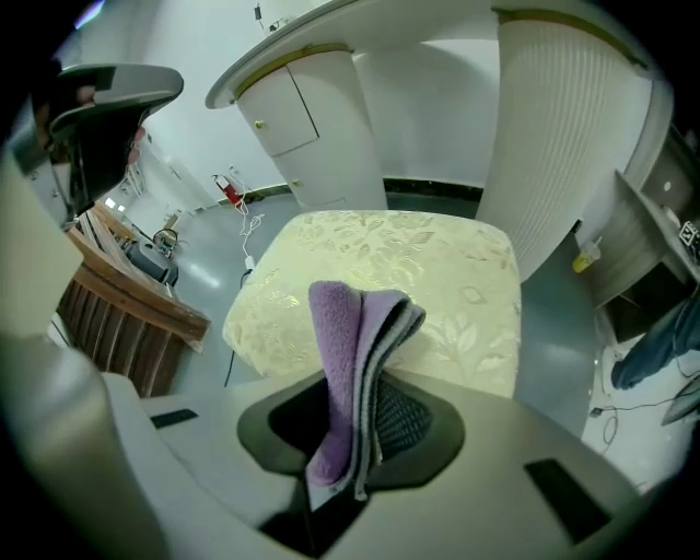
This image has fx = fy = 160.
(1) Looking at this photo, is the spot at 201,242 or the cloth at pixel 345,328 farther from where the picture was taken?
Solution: My answer is the spot at 201,242.
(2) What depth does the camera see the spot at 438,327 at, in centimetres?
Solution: The depth is 11.7 centimetres.
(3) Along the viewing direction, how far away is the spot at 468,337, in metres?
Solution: Close to 0.106 metres.
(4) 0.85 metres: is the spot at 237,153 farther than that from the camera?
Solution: yes
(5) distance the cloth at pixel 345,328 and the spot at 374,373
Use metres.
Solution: I get 0.031 metres.
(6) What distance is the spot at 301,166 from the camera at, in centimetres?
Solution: I'd estimate 45.0 centimetres.
